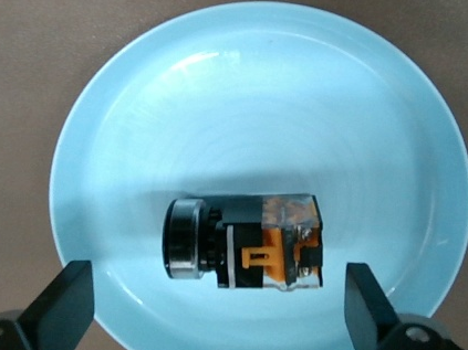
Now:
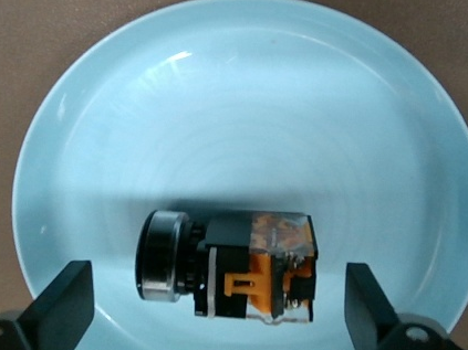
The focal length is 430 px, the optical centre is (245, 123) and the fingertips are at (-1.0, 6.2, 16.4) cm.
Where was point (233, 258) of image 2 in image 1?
[248, 235]
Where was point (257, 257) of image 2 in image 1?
[269, 232]
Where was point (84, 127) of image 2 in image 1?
[107, 130]
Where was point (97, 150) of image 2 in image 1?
[121, 150]
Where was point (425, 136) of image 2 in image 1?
[413, 118]
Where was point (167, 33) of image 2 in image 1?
[176, 41]
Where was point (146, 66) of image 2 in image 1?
[159, 72]
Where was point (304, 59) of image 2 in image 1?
[300, 55]
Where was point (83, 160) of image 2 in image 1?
[108, 160]
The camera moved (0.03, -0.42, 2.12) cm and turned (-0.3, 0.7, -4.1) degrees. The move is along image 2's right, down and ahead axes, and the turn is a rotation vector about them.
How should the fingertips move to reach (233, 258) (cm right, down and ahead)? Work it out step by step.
Same point in image 1: (248, 235)
Lens distortion: small
Corrected for the turn = (248, 235) rotated by (0.3, -0.7, 4.1) degrees = (235, 232)
Parallax in y = 232 - 258 = -26 px
Pixels from centre = 232 - 123 = 109 px
Depth = (focal length · move down - pixels from centre · move ahead) / parallax = (430 · (-0.42) - 109 · 2.12) / (-26) = (-180.6 - 231.08) / (-26) = -411.68 / (-26) = 15.8 cm
Right of the camera = (x - centre x) · depth / focal length = (233 - 245) · 15.8 / 430 = -0.4 cm
Down from the camera = (y - centre y) · depth / focal length = (258 - 123) · 15.8 / 430 = 5.0 cm
Offset = (right, down, depth) - fingertips = (-0.4, 5.0, 15.8) - (-1.0, 6.2, 16.4) = (0.6, -1.2, -0.6) cm
Between the fingers? maybe
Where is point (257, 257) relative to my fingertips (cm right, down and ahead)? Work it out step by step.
Same point in image 1: (269, 232)
Lens distortion: small
Corrected for the turn = (269, 232) rotated by (0.3, -0.7, 4.1) degrees = (256, 231)
Parallax in y = 231 - 257 = -26 px
Pixels from centre = 231 - 123 = 108 px
Depth = (focal length · move down - pixels from centre · move ahead) / parallax = (430 · (-0.42) - 108 · 2.12) / (-26) = (-180.6 - 228.96) / (-26) = -409.56 / (-26) = 15.8 cm
Right of the camera = (x - centre x) · depth / focal length = (257 - 245) · 15.8 / 430 = 0.4 cm
Down from the camera = (y - centre y) · depth / focal length = (257 - 123) · 15.8 / 430 = 4.9 cm
Offset = (right, down, depth) - fingertips = (0.4, 4.9, 15.8) - (-1.0, 6.2, 16.4) = (1.4, -1.3, -0.6) cm
Between the fingers? maybe
